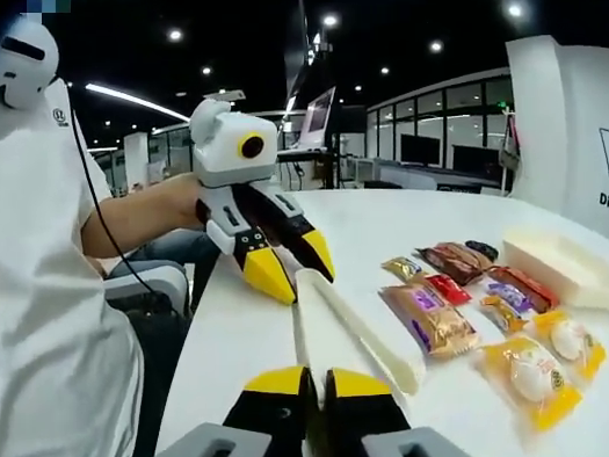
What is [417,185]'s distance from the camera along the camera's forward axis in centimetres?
231.7

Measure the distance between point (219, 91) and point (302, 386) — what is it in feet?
18.11

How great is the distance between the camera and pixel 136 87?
10.164 ft

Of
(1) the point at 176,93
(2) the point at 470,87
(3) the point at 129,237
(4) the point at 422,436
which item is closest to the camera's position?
(4) the point at 422,436

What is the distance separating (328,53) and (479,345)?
3.877 ft

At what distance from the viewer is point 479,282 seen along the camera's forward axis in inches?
7.40

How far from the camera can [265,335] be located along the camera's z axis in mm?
146

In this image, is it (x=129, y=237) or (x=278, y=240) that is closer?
(x=278, y=240)

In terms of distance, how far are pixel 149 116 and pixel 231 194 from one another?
5800 mm

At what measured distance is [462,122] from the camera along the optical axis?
3.18 metres

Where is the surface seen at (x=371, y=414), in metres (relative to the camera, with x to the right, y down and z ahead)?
(0.023, 0.063, 0.063)

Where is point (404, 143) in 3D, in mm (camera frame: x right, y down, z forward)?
(1210, -1083, 2720)

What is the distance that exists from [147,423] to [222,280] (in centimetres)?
17.8

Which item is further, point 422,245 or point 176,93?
point 176,93

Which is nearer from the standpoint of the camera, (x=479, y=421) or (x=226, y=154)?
(x=479, y=421)

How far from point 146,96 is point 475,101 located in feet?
19.06

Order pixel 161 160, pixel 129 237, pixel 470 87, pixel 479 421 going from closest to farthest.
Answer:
pixel 479 421, pixel 129 237, pixel 470 87, pixel 161 160

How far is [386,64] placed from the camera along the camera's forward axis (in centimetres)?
345.1

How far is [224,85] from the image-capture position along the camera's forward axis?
4165 mm

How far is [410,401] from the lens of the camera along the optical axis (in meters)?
0.09

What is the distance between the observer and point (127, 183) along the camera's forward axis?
4.64 meters

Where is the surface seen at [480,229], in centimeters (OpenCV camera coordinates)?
(31.5, -0.9, 35.6)
